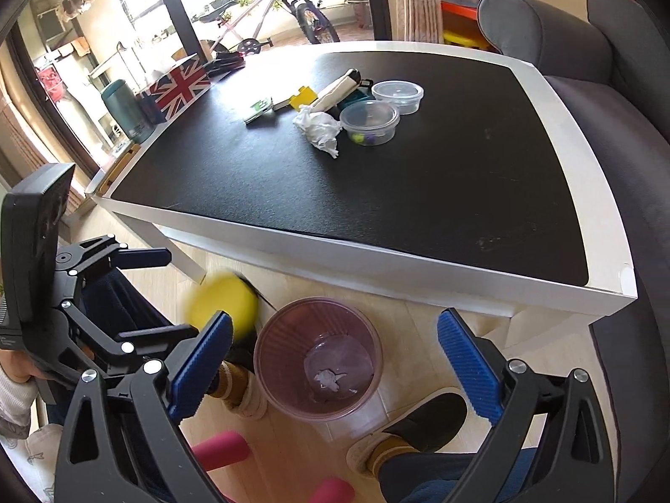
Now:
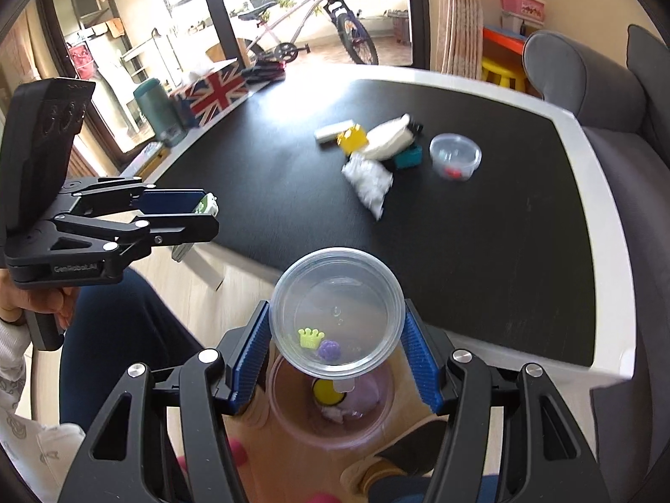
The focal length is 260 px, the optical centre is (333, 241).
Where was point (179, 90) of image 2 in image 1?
[144, 89]
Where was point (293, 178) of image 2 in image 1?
[251, 142]
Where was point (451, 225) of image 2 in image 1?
[405, 156]
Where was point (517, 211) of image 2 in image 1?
[475, 140]
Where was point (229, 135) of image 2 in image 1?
[192, 120]
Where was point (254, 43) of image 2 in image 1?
[217, 43]
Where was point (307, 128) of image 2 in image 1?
[266, 102]
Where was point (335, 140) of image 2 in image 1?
[288, 104]
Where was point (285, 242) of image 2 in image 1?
[243, 195]
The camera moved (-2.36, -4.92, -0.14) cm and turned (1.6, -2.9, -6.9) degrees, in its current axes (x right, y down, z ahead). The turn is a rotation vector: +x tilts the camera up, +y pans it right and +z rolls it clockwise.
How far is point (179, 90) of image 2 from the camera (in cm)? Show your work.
Same point in image 1: (144, 89)
Lens distortion: too large to triangulate
Estimated depth ≈ 41.0 cm
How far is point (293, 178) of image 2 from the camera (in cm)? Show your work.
Same point in image 1: (251, 142)
Lens distortion: too large to triangulate
Estimated depth ≈ 30.2 cm
